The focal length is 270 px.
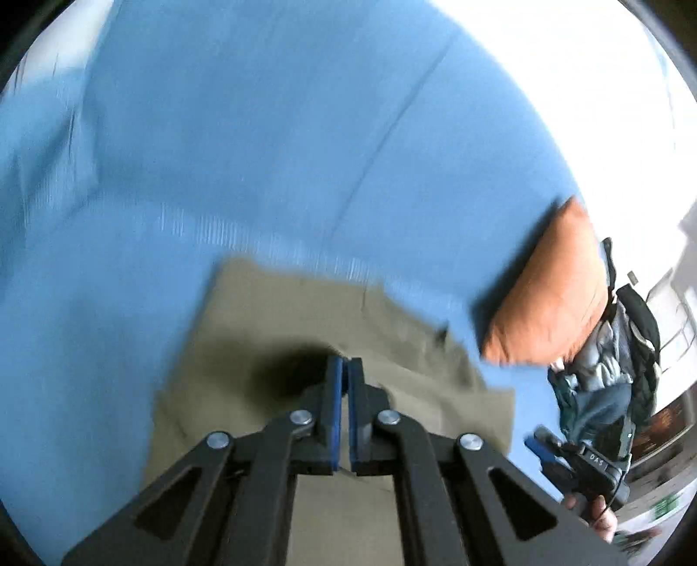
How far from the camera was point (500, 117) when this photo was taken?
0.303 meters

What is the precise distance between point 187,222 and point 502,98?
0.502 m

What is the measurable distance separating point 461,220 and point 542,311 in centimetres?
28.6

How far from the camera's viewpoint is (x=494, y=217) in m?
0.460

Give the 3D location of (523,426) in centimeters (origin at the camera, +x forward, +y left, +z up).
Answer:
(47.5, -42.6, -30.8)

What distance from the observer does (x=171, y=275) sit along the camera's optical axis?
0.259 meters

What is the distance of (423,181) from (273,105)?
0.256 m

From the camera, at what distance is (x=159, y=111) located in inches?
8.97

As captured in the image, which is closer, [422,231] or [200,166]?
[200,166]

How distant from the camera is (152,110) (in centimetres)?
22.4

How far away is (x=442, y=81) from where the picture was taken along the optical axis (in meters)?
0.262

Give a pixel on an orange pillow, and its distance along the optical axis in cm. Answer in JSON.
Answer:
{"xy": [553, 300], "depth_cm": 46.4}

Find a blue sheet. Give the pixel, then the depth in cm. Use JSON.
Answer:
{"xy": [270, 143], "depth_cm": 31.3}

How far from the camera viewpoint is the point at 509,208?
1.465ft

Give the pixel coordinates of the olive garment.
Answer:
(270,322)

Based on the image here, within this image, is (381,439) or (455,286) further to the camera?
(455,286)

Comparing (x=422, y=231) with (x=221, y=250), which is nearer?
(x=221, y=250)

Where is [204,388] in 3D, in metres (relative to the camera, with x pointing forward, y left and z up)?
(0.220, 0.131, -0.087)

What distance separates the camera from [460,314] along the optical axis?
0.581 m

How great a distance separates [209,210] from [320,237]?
0.604ft
